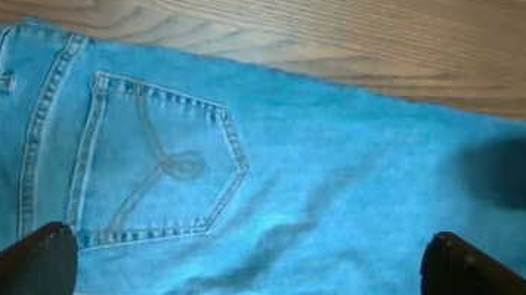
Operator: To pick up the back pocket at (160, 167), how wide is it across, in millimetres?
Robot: About 140 millimetres
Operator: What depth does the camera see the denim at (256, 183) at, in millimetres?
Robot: About 445 millimetres
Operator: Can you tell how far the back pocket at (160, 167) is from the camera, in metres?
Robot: About 0.420 metres
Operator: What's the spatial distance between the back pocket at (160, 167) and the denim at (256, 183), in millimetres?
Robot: About 90 millimetres
